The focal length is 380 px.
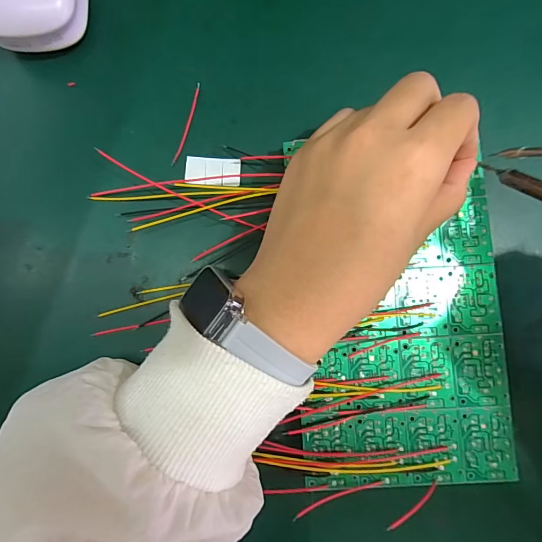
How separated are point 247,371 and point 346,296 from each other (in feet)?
0.158

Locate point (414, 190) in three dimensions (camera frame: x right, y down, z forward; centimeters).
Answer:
(5.2, -3.0, 14.2)

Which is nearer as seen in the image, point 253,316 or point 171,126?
point 253,316

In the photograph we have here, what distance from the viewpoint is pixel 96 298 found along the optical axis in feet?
0.675

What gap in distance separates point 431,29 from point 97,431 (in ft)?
0.851

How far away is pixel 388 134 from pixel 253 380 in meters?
0.105

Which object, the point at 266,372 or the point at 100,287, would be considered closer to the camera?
the point at 266,372

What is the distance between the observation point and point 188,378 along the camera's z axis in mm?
148

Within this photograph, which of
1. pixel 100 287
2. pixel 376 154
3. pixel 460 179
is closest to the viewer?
pixel 376 154

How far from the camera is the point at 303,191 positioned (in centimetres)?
16.2

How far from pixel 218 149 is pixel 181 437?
5.73 inches

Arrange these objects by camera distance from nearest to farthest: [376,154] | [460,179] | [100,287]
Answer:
1. [376,154]
2. [460,179]
3. [100,287]

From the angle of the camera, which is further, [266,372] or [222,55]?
[222,55]

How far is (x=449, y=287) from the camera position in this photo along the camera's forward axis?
20.0 cm

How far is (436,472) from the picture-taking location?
0.196 meters

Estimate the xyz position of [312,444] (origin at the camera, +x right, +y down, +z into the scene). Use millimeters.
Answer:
(20, 85, 194)

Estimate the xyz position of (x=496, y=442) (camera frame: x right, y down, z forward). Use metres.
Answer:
(0.110, 0.083, 0.198)

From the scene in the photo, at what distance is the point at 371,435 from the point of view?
196mm

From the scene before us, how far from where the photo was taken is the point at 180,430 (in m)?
0.146

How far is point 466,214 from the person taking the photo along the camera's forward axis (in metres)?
0.202

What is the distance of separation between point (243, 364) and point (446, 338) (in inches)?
4.41

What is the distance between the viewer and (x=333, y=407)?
0.196 metres
